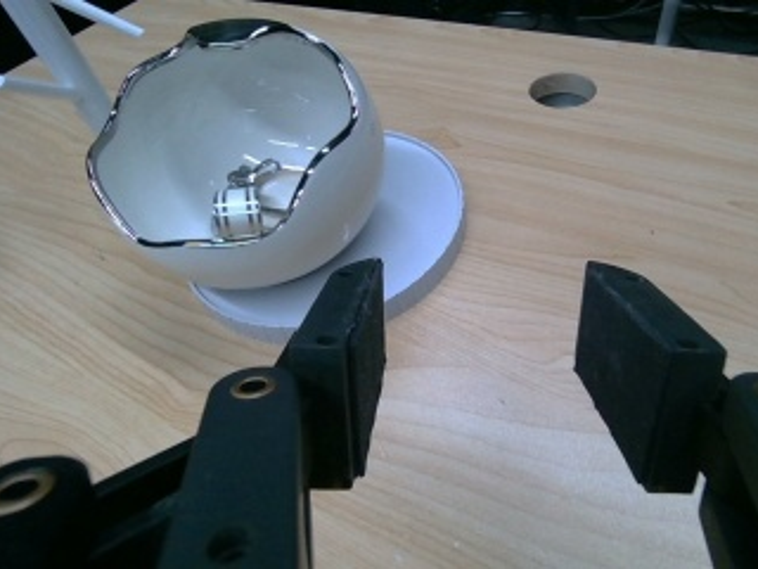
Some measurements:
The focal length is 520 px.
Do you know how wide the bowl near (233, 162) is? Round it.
I'd put it at 13 cm.
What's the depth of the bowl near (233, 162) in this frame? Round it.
29 cm.
